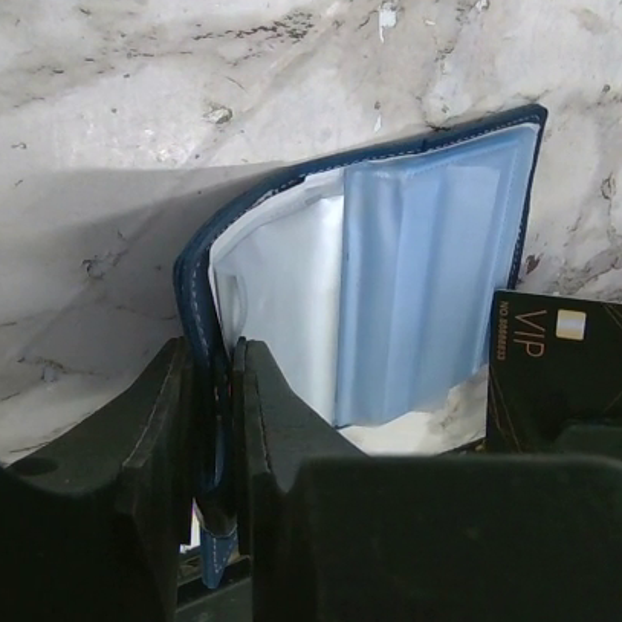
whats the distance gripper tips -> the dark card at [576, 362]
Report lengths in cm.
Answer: Distance is 13.9 centimetres.
